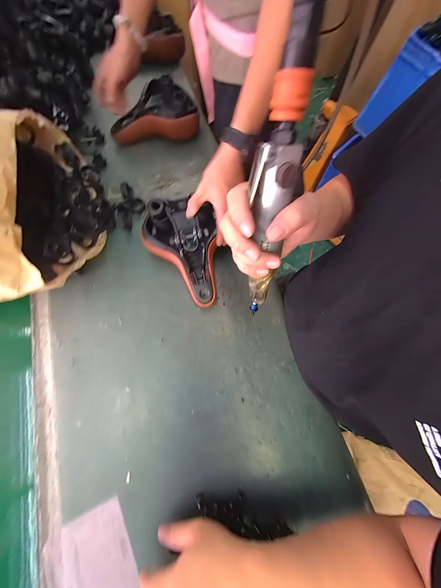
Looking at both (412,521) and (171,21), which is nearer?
(412,521)

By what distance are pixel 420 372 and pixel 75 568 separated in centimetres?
55.6

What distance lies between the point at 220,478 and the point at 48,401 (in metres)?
0.350

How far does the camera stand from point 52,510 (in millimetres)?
325

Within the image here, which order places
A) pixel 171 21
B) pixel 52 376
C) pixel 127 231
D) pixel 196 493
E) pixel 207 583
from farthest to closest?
pixel 171 21, pixel 127 231, pixel 52 376, pixel 196 493, pixel 207 583

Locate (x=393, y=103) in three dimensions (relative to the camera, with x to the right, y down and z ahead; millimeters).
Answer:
(670, -737, 757)

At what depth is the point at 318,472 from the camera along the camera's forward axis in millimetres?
342

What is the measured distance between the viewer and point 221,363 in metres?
0.396

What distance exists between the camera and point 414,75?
0.694 metres

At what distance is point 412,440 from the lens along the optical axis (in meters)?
0.184

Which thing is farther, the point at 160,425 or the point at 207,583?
the point at 160,425

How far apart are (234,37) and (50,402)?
0.800 m

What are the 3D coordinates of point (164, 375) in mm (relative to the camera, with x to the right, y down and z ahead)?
(-112, 162, 387)

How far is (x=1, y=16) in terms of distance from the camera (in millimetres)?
458

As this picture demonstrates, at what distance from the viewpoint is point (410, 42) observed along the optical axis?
64.8 cm

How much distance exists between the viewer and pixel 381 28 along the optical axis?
130.0cm

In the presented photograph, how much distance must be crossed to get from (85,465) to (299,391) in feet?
1.342

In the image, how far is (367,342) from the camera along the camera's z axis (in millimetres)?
228

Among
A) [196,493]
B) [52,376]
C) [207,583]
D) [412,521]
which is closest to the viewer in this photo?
[207,583]

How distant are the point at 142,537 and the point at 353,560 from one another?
11.85 inches

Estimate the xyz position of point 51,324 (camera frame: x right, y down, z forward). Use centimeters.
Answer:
(-35.5, 6.5, 41.2)

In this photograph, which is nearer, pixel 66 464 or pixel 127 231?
pixel 66 464

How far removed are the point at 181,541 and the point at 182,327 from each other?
0.310 meters
